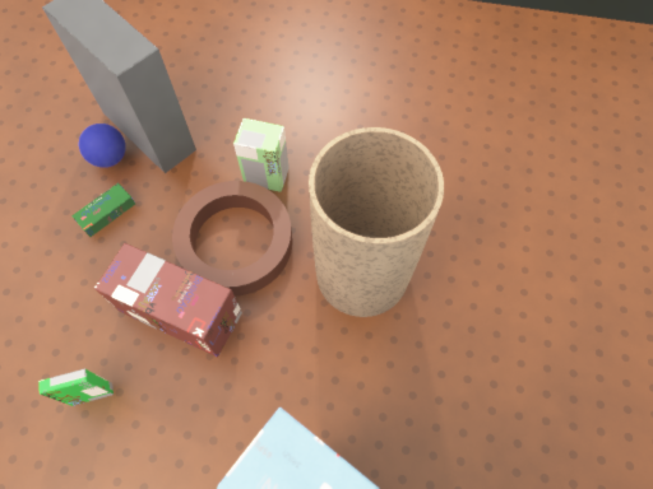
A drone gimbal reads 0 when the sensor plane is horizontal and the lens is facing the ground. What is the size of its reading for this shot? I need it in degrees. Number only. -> 25
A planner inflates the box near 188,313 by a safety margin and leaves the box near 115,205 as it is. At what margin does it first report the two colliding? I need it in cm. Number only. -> 6.4
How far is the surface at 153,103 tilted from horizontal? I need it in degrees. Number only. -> 90
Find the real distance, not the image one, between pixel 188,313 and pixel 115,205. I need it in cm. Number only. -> 15.9
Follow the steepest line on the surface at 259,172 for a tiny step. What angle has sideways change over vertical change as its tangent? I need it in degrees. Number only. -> 0
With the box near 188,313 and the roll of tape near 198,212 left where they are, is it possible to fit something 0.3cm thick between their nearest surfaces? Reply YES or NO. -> YES
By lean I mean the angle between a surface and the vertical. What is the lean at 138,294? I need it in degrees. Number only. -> 90
